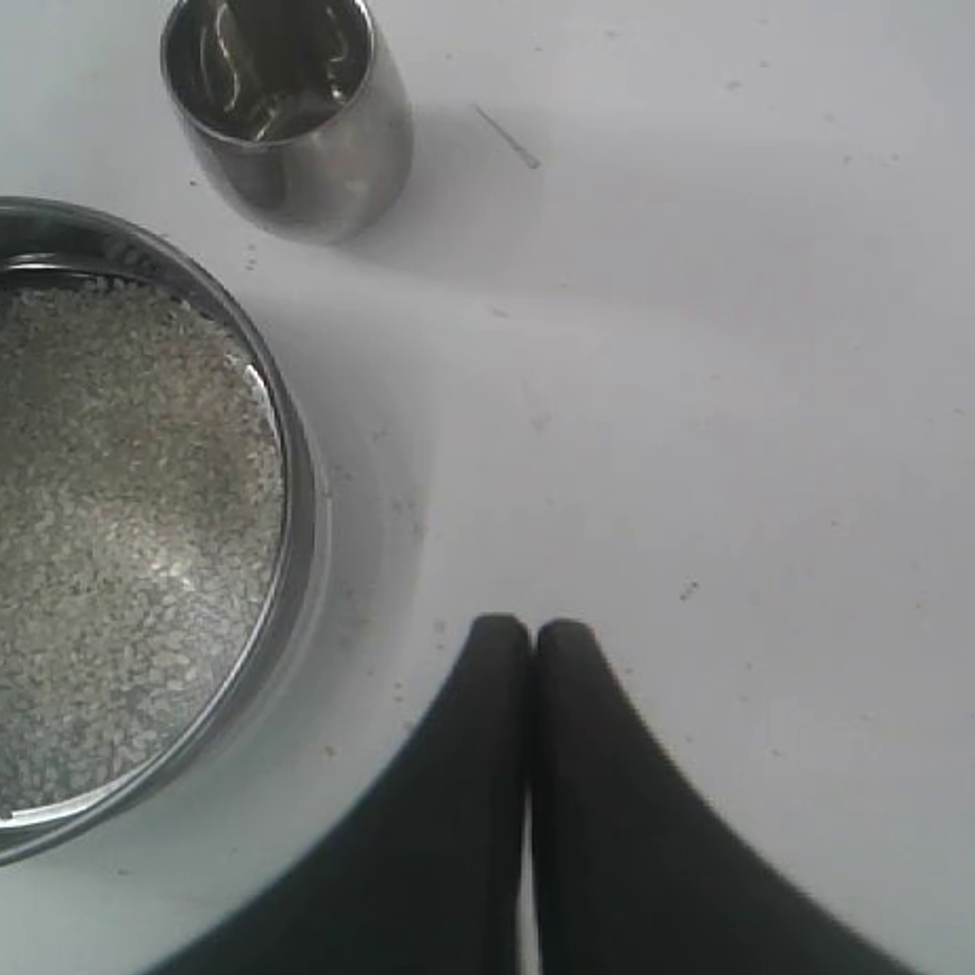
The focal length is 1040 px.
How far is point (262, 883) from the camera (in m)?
0.353
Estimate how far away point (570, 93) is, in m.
0.435
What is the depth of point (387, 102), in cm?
36.4
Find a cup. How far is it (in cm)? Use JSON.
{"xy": [279, 96], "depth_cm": 40.5}
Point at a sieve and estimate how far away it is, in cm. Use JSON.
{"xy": [300, 528], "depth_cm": 35.8}
